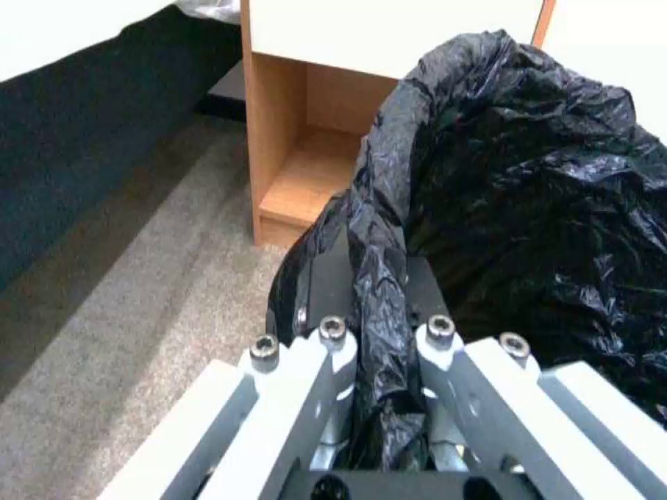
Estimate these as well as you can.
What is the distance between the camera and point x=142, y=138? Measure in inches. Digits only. 18.1
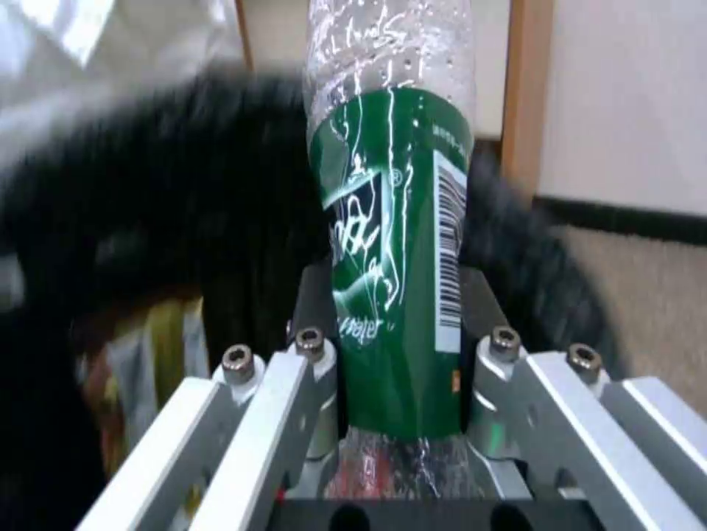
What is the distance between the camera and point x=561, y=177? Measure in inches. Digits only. 29.2
